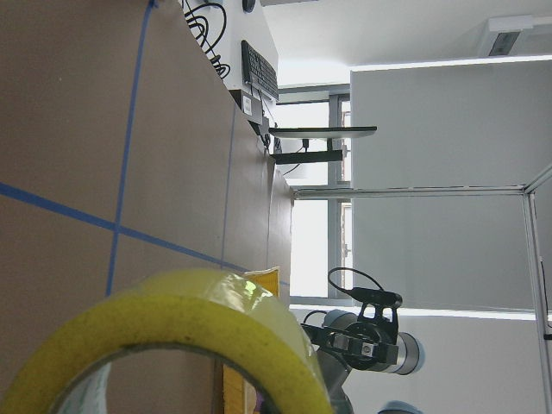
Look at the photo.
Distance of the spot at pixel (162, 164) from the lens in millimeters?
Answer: I'd estimate 643 mm.
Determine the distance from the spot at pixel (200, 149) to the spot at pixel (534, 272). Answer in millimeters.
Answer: Roughly 1362 mm in a straight line.
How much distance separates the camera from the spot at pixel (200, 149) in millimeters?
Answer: 783 mm or so.
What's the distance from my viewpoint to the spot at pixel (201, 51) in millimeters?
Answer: The spot at pixel (201, 51) sits about 782 mm away.
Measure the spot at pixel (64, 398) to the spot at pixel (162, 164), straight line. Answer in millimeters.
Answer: Around 558 mm.
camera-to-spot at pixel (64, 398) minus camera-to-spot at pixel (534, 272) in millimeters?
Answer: My estimate is -1375 mm.
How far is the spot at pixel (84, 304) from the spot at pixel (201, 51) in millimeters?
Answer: approx 529 mm
